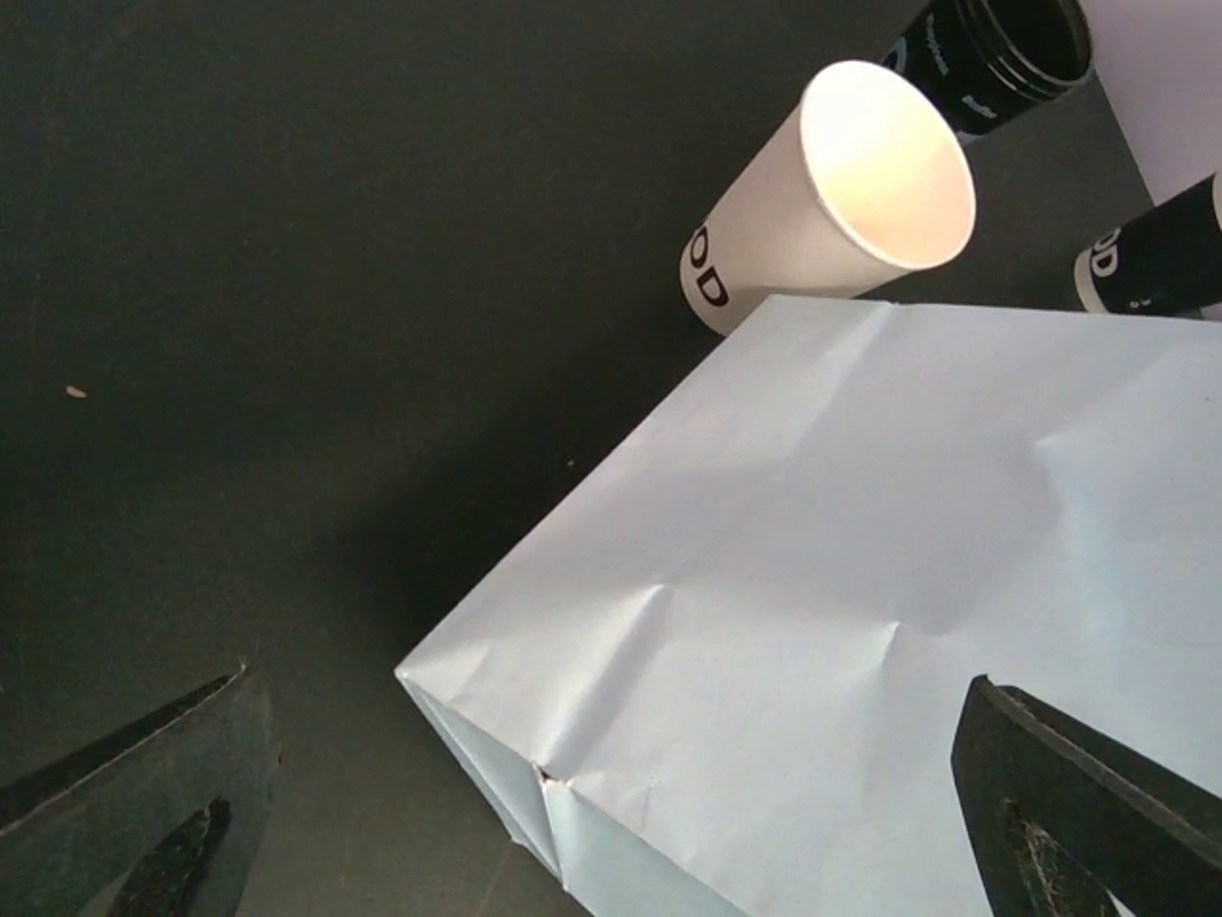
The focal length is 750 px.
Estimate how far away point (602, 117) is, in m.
0.369
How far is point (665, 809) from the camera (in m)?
0.160
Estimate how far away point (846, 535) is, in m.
0.194
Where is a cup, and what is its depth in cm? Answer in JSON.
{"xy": [854, 199], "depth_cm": 33.2}
